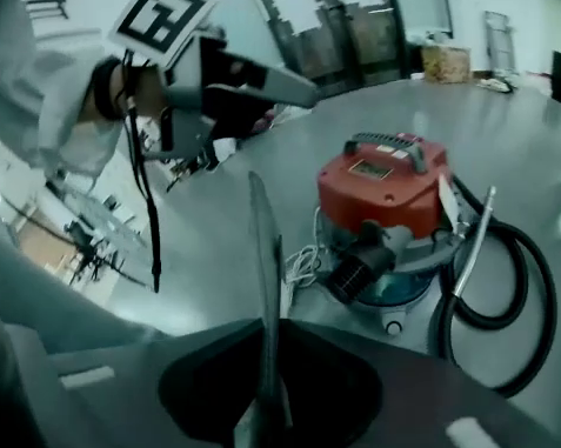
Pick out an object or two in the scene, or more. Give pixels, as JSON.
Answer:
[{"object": "vacuum", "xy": [383, 200]}, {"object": "metal tube", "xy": [481, 233]}, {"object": "hose", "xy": [521, 289]}, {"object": "loose white cord", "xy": [301, 266]}]

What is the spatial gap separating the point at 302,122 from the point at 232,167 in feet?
3.112

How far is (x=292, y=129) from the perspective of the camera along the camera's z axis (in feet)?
6.142

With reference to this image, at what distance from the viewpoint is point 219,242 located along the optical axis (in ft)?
3.596

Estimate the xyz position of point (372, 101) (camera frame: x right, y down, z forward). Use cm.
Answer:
(100.9, -136.4, 163.9)

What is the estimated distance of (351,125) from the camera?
1.418 m

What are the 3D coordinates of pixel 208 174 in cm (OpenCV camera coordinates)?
(-88.0, -61.3, 207.6)

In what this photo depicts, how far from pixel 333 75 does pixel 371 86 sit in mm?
579

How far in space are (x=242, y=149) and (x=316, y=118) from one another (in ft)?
3.125

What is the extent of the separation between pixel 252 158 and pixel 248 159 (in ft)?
0.166

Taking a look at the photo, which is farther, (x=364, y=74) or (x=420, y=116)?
(x=364, y=74)

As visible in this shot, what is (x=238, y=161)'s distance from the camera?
6.210 feet

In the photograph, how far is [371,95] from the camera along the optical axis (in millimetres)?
1784

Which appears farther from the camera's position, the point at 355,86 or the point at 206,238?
the point at 355,86

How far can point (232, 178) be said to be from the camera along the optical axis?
5.471 feet

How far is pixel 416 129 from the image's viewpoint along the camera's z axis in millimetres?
1031

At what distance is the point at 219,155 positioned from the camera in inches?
81.94
